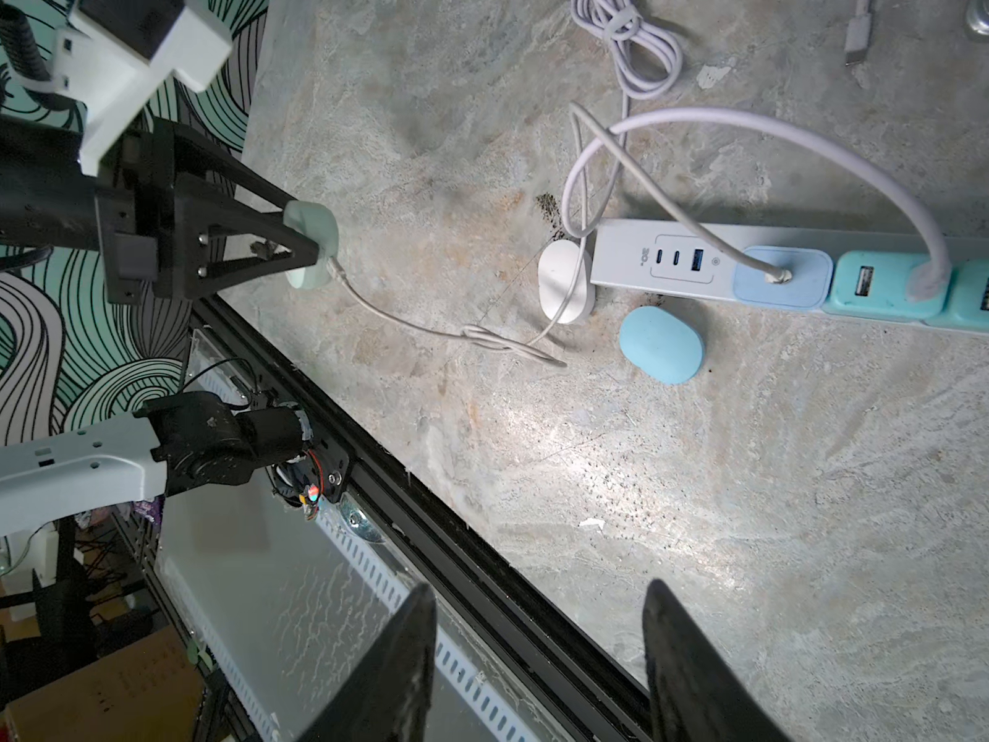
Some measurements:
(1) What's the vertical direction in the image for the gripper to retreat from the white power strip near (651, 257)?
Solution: down
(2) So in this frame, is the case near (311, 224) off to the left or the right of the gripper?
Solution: left
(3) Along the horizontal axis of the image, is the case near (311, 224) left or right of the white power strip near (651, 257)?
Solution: left
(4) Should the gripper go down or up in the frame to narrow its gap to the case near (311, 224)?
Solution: up
